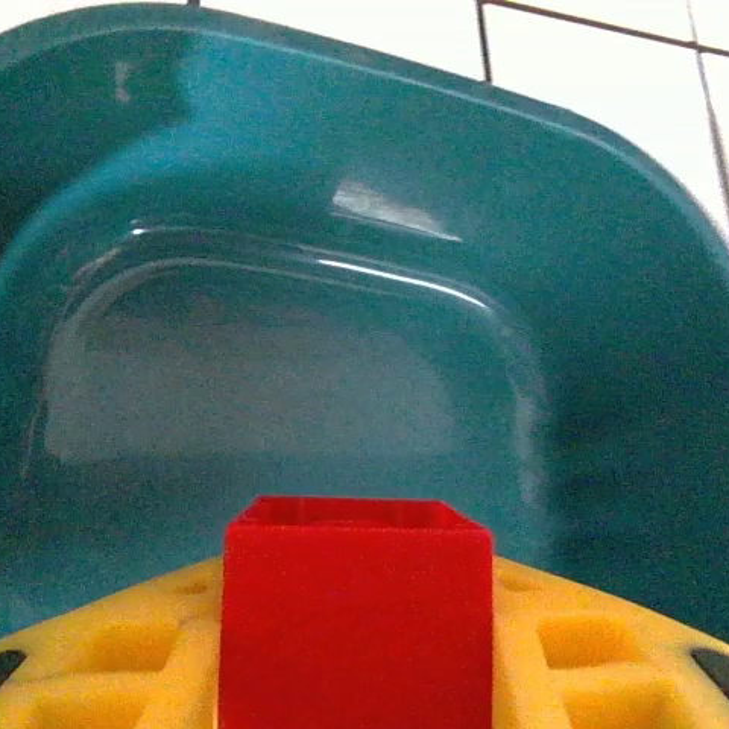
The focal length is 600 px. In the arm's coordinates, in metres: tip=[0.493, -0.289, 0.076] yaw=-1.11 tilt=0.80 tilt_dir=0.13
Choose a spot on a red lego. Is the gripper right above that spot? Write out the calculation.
Red lego: pixel (357, 608)
Where the gripper would land: (267, 571)
Error right in the picture ≈ -0.010 m (as if seen from straight overhead; perspective puts the point's pixel right of the landing spot)
Error up in the picture ≈ 0.000 m
Picture right, in the arm's axes = (cos(yaw), sin(yaw)) = (cos(-1.11), sin(-1.11)) = (0.445, -0.896)
Picture up, in the arm's axes = (-sin(yaw), cos(yaw)) = (0.896, 0.445)
Move = error right * picture right + error up * picture up = -0.010 * (0.445, -0.896) + 0.000 * (0.896, 0.445) = (-0.004, 0.009) m
Goal = tip + move = (0.493, -0.289) + (-0.004, 0.009) = (0.489, -0.280) m
Length of the move = sqrt((-0.004)^2 + 0.009^2) = 0.010 m
Lined up (within 0.02 m)? 0.010 < 0.02, so yes
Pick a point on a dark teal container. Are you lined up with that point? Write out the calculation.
Dark teal container: pixel (304, 350)
Where the gripper would land: (267, 571)
Error right in the picture ≈ 0.008 m
Error up in the picture ≈ 0.056 m
Picture right, in the arm's axes = (cos(yaw), sin(yaw)) = (cos(-1.11), sin(-1.11)) = (0.445, -0.896)
Picture up, in the arm's axes = (-sin(yaw), cos(yaw)) = (0.896, 0.445)
Move = error right * picture right + error up * picture up = 0.008 * (0.445, -0.896) + 0.056 * (0.896, 0.445) = (0.054, 0.018) m
Goal = tip + move = (0.493, -0.289) + (0.054, 0.018) = (0.547, -0.271) m
Length of the move = sqrt(0.054^2 + 0.018^2) = 0.057 m
Lined up (within 0.02 m)? 0.057 >= 0.02, so no
